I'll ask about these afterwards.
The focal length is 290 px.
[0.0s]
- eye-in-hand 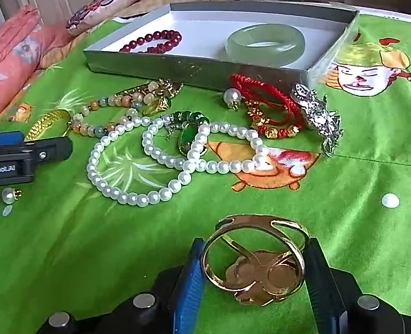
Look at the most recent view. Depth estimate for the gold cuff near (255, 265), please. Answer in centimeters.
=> 11.5 cm
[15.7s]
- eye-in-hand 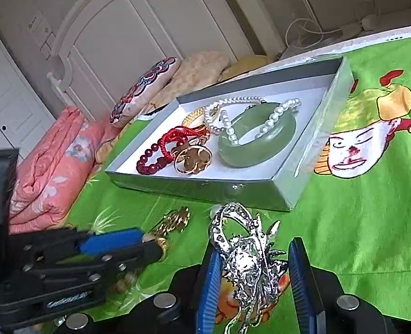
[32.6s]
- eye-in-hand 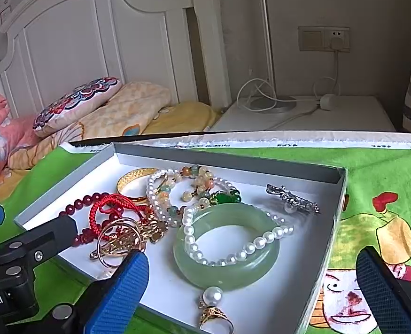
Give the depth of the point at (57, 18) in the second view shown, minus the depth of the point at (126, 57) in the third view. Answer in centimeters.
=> 35.8 cm
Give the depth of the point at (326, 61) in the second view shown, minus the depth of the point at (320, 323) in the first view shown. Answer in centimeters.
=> 19.2 cm
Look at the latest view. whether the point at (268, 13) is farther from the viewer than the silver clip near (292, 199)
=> yes
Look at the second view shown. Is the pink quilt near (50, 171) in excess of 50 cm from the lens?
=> yes
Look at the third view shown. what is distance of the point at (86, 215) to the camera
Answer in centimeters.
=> 29.3 cm
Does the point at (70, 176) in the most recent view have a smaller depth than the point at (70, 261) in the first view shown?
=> no
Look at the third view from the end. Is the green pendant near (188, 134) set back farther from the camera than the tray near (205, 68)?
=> no
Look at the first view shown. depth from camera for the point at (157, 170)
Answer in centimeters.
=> 18.9 cm
